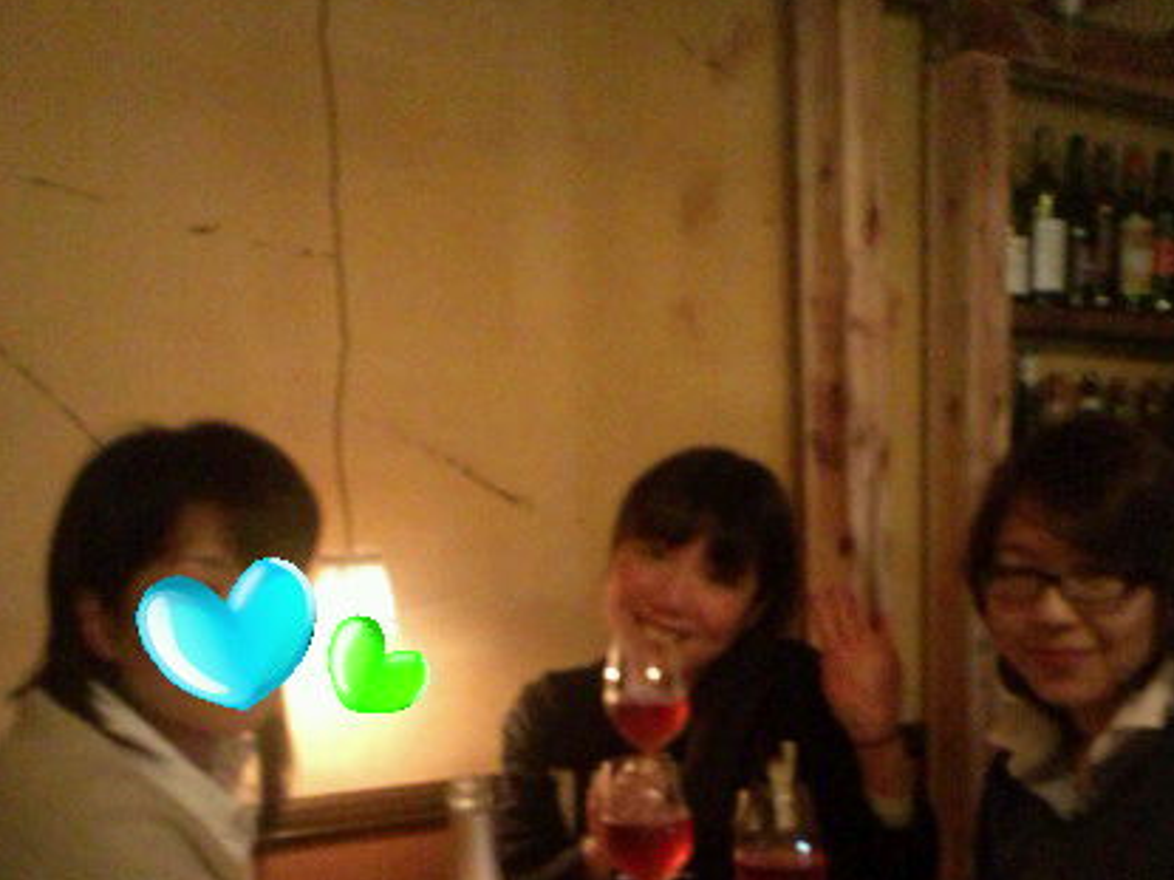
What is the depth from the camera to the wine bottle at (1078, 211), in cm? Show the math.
Opposite edges: (1076, 134), (1083, 308)
Actual span parallel to the image plane ≈ 30.9 cm
Apparent span = √((1083 - 1076)² + (308 - 134)²) = 174 px
Focal length ≈ 1470 px
Distance from the camera = focal length × actual span / apparent span = 1470 × 30.9 / 174 = 261.1 cm
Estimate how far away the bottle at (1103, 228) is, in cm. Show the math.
Opposite edges: (1105, 147), (1105, 309)
Actual span parallel to the image plane ≈ 29.4 cm
Apparent span = 309 - 147 = 162 px
Distance from the camera = focal length × actual span / apparent span = 1470 × 29.4 / 162 = 266.8 cm
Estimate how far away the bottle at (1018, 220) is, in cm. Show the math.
Opposite edges: (1019, 159), (1018, 298)
Actual span parallel to the image plane ≈ 23.8 cm
Apparent span = √((1019 - 1018)² + (298 - 159)²) = 139 px
Distance from the camera = focal length × actual span / apparent span = 1470 × 23.8 / 139 = 251.7 cm
